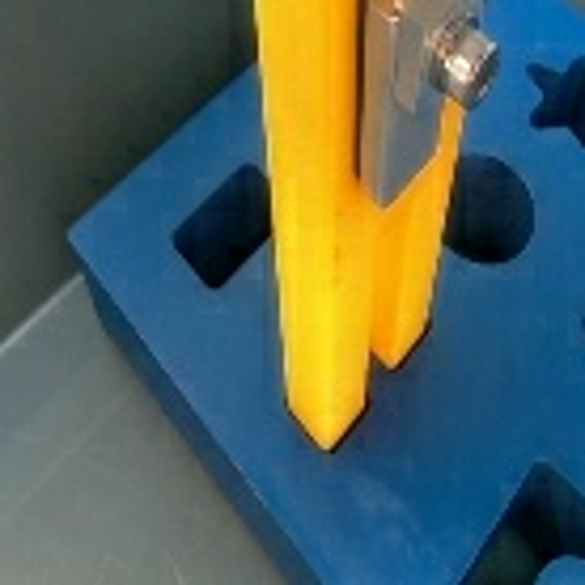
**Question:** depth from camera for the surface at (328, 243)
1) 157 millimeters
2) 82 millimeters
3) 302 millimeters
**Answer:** 1) 157 millimeters

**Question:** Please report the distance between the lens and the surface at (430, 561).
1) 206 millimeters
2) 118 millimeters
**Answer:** 1) 206 millimeters

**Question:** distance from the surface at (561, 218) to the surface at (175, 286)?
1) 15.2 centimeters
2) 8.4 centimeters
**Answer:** 1) 15.2 centimeters

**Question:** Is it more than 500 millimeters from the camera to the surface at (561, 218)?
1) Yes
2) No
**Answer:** 2) No

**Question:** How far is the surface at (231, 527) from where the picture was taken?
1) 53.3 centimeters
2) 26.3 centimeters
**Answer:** 2) 26.3 centimeters

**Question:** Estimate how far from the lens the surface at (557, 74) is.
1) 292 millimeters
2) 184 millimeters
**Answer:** 1) 292 millimeters

